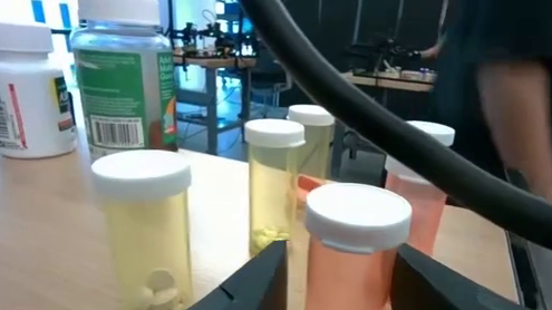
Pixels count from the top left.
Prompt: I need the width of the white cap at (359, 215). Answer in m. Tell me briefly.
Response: It measures about 0.026 m.

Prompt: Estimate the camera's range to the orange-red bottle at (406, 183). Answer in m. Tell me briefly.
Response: Roughly 0.131 m.

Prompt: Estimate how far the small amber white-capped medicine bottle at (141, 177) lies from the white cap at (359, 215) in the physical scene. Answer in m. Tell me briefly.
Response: Estimated: 0.058 m.

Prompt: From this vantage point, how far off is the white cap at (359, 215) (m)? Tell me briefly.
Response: 0.090 m or so.

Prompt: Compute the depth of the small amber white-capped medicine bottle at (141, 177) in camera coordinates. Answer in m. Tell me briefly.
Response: About 0.095 m from the camera.

